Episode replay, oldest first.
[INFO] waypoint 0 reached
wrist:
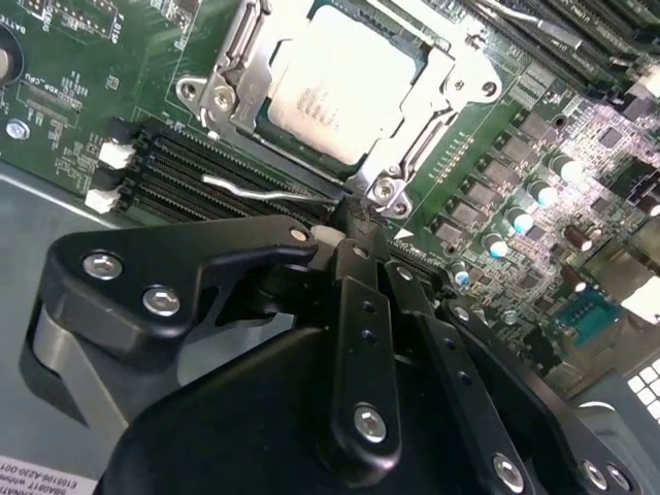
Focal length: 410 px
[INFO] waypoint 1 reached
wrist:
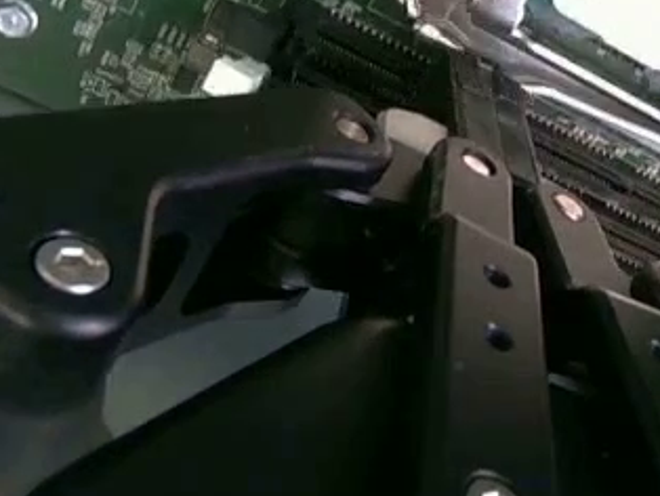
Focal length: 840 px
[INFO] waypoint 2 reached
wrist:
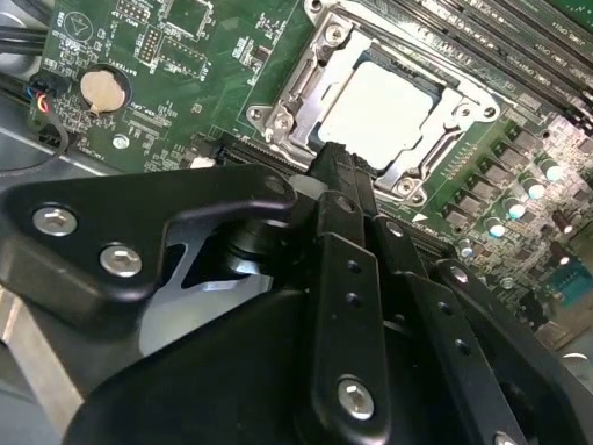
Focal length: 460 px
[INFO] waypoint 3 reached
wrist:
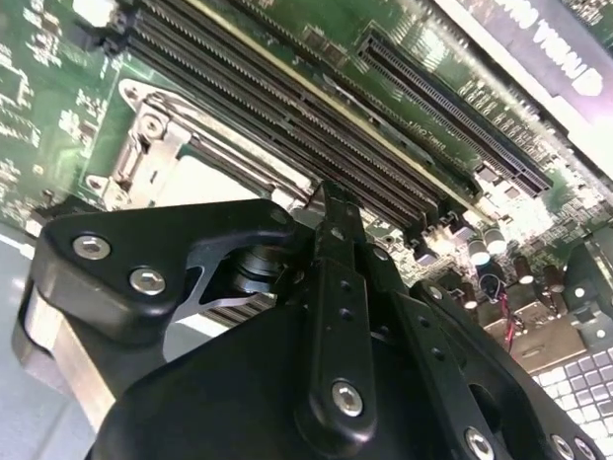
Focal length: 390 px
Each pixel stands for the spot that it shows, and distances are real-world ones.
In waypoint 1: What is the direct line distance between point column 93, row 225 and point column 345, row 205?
~3.8 centimetres
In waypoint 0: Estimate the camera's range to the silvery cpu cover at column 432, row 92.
Looks like 14.3 centimetres.
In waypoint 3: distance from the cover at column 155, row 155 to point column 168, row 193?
I'd say 1.9 centimetres.
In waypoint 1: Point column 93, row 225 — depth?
Point column 93, row 225 sits about 7.7 centimetres away.
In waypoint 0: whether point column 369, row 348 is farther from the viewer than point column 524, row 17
Nope.
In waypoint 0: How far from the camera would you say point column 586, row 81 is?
Looks like 14.4 centimetres.
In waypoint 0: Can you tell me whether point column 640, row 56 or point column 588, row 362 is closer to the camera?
Point column 640, row 56 is nearer the lens.
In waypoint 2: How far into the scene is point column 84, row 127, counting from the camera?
The camera is 22.4 centimetres from point column 84, row 127.
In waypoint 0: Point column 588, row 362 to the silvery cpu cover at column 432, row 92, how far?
They're about 14.6 centimetres apart.
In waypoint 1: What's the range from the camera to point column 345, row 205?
Estimated at 10.7 centimetres.
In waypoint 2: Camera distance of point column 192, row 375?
Depth: 6.4 centimetres.
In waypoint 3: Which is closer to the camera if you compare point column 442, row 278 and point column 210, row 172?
point column 210, row 172
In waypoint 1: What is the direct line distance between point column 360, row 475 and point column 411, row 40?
approx 9.9 centimetres
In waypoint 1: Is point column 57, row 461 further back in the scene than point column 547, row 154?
Nope.
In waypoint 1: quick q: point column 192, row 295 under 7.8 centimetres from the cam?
Nope.
